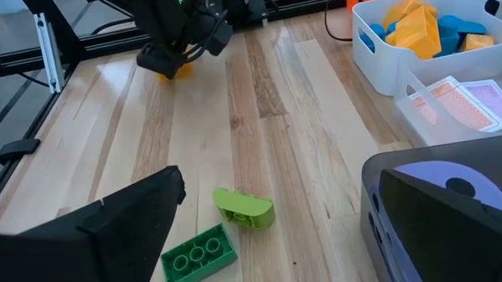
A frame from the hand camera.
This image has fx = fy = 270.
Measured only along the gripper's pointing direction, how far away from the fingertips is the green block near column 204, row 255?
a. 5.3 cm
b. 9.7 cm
b.
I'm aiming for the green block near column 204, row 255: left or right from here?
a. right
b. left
b.
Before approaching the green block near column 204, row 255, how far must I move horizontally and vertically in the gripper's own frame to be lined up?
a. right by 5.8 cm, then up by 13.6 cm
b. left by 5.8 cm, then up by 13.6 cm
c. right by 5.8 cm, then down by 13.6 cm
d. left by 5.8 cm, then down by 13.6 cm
d.
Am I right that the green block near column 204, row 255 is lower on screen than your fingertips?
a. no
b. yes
b.
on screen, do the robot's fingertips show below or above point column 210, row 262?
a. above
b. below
a.
